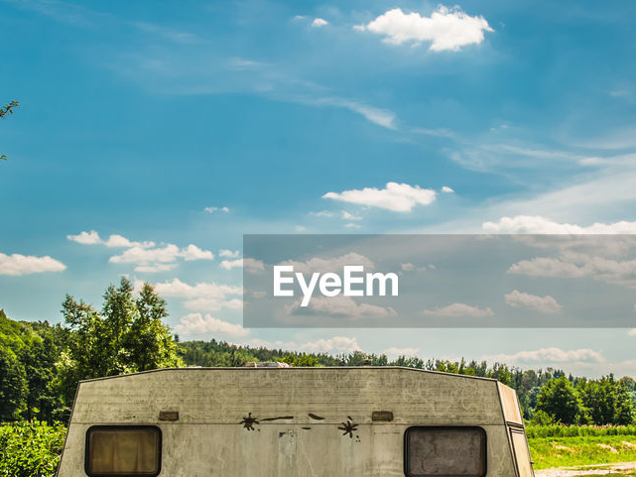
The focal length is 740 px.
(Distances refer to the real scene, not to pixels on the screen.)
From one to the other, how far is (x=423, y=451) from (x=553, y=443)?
150 ft

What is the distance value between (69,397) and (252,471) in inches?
1341

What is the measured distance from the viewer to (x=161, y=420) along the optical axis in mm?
10641

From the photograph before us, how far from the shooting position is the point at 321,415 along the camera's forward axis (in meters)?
10.1

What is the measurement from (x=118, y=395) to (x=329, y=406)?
121 inches

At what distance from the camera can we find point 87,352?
40718 mm

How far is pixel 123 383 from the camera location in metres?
11.0

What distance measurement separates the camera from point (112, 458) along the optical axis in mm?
10701

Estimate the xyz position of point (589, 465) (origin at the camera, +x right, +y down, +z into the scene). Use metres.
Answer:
(17.25, 14.45, 44.64)

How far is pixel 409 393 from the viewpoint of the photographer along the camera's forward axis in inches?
390

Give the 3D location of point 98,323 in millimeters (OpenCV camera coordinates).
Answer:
(-11185, 4523, 40878)

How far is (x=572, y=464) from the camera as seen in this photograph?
149 ft

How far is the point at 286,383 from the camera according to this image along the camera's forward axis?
1039cm

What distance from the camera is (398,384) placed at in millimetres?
9971

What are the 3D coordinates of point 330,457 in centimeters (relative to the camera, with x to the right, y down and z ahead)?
(19, 294, 990)

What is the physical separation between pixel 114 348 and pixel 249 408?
31.0 m

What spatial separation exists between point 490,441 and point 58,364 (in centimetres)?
3753
